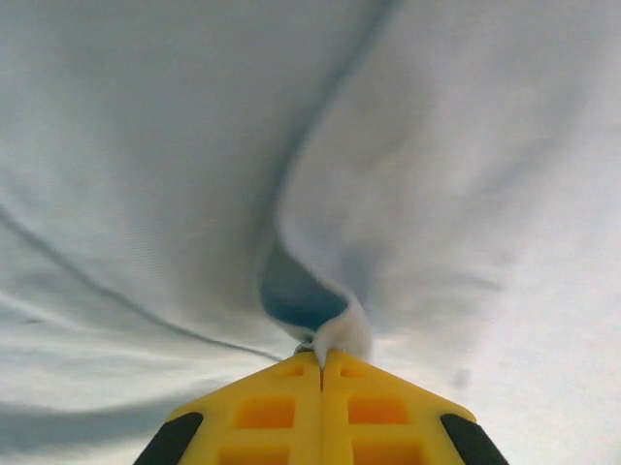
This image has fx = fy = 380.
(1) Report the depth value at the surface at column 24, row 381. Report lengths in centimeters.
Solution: The surface at column 24, row 381 sits about 9.6 centimeters away.
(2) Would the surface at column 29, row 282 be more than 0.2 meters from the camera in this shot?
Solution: no
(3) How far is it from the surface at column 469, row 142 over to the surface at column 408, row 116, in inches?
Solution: Close to 0.8 inches.
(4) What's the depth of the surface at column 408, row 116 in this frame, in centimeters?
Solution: Its depth is about 9.1 centimeters.
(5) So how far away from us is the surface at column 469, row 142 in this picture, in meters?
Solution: Its depth is about 0.100 meters.
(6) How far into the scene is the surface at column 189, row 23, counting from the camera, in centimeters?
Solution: Roughly 6.9 centimeters from the viewpoint.
